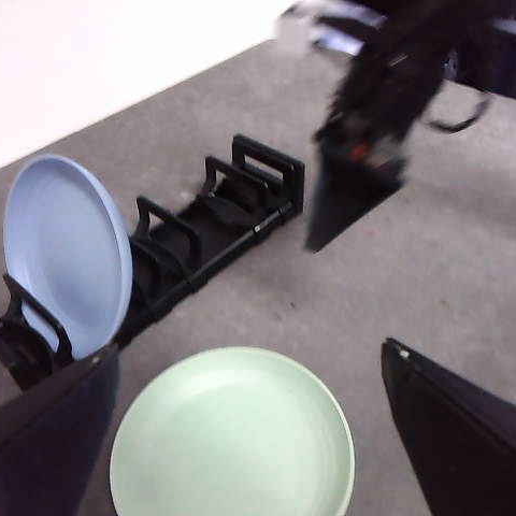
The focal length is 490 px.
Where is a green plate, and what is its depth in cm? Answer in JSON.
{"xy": [233, 434], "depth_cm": 43.6}
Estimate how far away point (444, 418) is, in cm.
9.9
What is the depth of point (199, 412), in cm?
45.2
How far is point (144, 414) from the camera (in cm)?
44.0
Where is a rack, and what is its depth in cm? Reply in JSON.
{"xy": [157, 258], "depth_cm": 50.4}
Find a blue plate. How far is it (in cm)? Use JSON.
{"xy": [68, 253], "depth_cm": 49.7}
